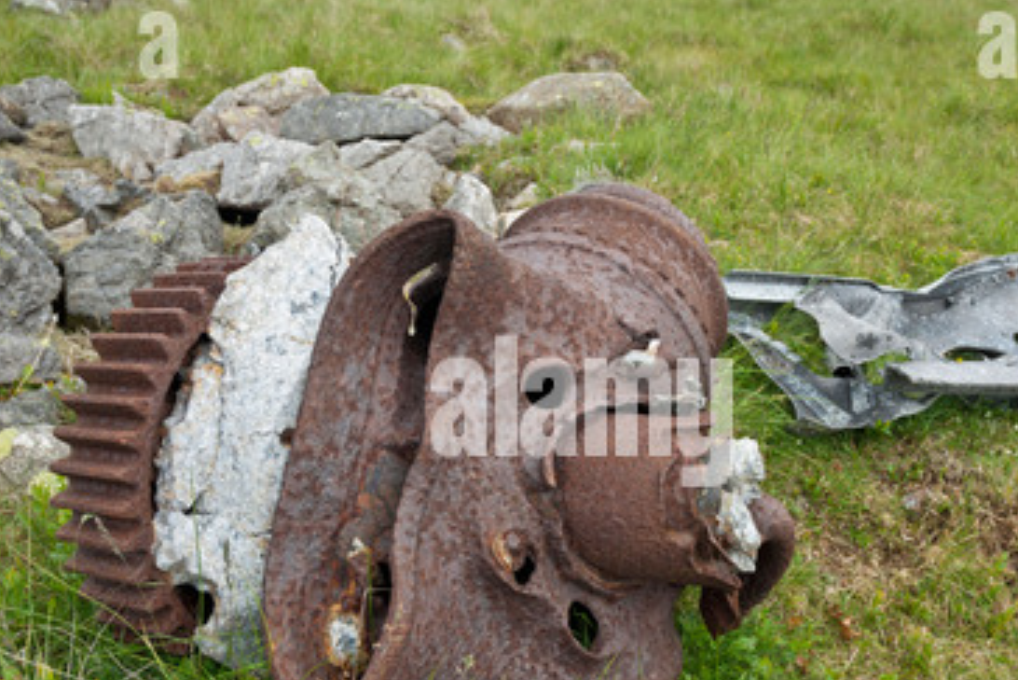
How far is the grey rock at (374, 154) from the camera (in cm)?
514.5
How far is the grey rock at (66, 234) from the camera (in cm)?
425.8
